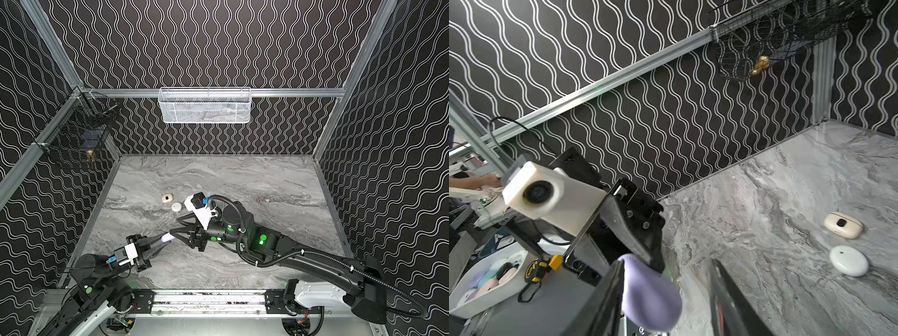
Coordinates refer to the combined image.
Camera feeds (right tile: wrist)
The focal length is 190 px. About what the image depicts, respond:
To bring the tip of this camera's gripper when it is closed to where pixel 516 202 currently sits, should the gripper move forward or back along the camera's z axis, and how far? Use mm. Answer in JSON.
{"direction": "forward", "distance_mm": 38}

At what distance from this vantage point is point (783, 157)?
2.032ft

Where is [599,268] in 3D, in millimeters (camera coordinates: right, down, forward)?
(-56, 71, 140)

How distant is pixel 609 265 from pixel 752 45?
2.120ft

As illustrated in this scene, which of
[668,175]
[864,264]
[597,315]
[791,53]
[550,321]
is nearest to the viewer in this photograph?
[597,315]

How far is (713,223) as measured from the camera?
0.52 metres

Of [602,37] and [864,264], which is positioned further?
[602,37]

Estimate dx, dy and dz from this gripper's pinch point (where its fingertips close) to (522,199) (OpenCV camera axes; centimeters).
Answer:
(-10.8, -2.6, 4.1)

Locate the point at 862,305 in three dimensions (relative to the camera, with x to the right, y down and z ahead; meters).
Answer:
(0.296, 0.202, 0.314)

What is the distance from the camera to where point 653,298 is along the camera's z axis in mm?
104

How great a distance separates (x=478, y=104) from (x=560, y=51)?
236 millimetres

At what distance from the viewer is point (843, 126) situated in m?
0.64

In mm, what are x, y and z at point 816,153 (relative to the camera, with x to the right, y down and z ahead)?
(431, -41, 586)

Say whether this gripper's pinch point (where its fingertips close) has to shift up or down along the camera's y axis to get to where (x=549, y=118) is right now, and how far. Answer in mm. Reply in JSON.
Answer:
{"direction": "up", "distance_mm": 170}

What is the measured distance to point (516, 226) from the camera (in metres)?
0.43

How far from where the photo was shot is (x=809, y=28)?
0.53 m

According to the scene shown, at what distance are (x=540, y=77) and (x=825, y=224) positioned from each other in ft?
2.39

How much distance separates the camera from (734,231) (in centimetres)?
47.8

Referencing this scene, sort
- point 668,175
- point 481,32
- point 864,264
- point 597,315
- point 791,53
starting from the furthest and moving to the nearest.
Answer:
1. point 668,175
2. point 791,53
3. point 481,32
4. point 864,264
5. point 597,315

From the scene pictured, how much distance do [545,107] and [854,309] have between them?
2.378 ft

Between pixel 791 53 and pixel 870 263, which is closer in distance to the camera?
pixel 870 263

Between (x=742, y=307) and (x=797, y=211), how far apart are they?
48.5 centimetres

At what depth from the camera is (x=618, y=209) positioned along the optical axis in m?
0.16

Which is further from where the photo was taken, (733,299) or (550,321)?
(550,321)

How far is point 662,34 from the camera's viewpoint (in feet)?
1.59

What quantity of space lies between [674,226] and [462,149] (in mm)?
712

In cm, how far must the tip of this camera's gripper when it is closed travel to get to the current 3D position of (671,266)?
40.7
